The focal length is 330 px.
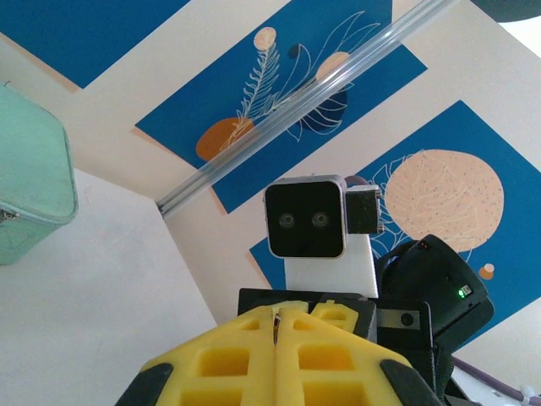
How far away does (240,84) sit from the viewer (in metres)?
0.716

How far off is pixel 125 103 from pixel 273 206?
0.531 metres

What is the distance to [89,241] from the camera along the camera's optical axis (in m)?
0.520

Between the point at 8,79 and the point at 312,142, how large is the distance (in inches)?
24.08

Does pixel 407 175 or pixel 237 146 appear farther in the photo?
pixel 237 146

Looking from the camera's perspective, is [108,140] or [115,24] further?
[108,140]

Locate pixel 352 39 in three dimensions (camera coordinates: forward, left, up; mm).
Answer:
(797, -198, 394)

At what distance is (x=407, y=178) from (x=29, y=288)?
71.9 centimetres

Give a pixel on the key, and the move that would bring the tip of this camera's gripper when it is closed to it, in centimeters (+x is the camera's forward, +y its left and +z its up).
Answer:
(276,322), offset (-1.3, 0.0, 0.6)

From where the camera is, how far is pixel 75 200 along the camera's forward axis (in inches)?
15.58

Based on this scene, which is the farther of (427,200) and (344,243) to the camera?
(427,200)

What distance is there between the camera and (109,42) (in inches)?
19.68

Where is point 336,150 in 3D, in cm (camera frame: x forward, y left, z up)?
(82.5, -16.1, 13.0)

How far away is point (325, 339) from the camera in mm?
72

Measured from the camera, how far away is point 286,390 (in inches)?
2.19

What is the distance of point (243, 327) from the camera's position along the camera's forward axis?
7.9 centimetres

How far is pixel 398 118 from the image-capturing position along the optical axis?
2.619 feet

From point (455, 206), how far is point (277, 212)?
0.667 m
